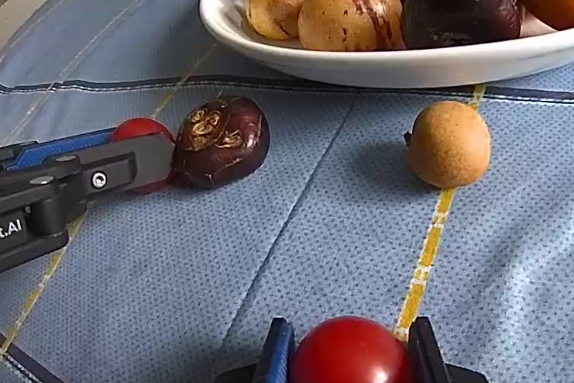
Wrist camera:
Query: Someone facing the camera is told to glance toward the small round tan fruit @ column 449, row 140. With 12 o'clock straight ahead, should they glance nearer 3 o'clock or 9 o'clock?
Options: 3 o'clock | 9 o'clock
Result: 9 o'clock
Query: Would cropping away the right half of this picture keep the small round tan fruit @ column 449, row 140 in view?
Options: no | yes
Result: no
